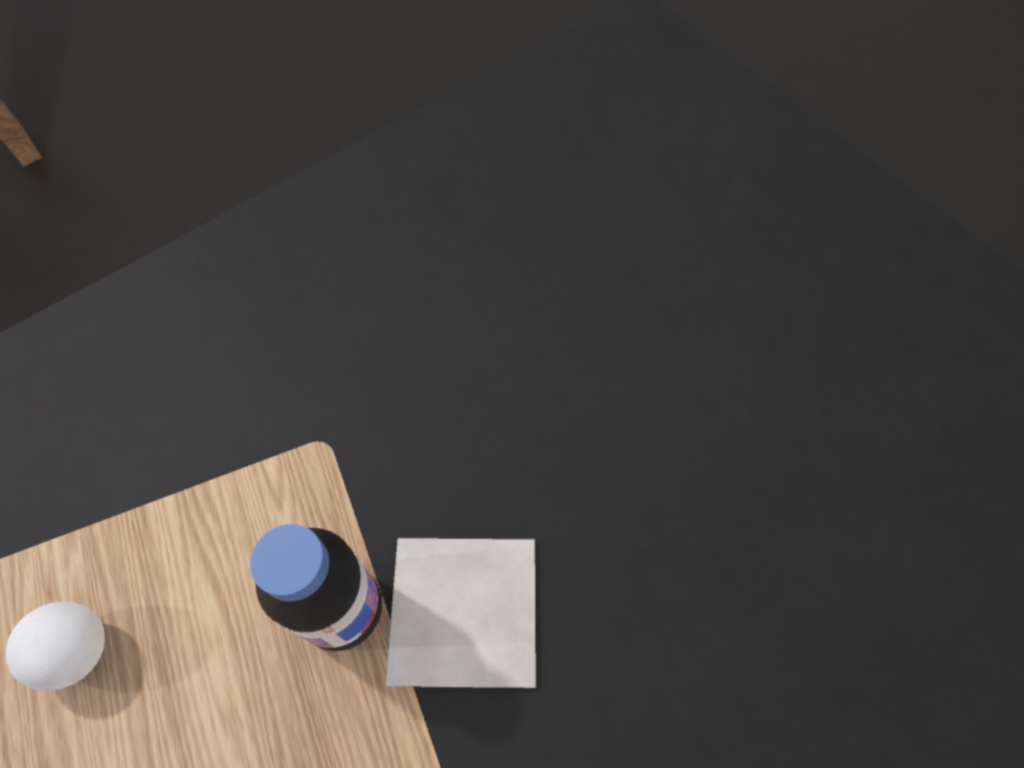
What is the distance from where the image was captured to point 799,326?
1.600ft

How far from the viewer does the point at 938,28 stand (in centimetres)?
180.5

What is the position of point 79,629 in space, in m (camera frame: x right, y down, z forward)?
(-0.216, 0.123, 0.364)

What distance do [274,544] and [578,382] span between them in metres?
0.23

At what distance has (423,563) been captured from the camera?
0.41m

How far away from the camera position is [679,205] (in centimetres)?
53.5

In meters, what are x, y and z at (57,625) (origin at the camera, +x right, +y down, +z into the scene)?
(-0.224, 0.119, 0.359)

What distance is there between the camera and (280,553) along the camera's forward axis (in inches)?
12.03

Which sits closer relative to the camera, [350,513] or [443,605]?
[443,605]

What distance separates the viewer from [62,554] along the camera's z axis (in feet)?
1.36

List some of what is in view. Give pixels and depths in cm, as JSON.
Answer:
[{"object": "tile", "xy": [463, 614], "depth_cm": 39.8}]

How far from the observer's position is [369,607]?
370 millimetres

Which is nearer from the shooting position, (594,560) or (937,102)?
(594,560)

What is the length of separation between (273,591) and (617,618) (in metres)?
0.19

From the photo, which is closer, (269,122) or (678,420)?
(678,420)

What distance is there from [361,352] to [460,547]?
147mm

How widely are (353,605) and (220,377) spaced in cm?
20.2

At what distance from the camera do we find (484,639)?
39.2cm
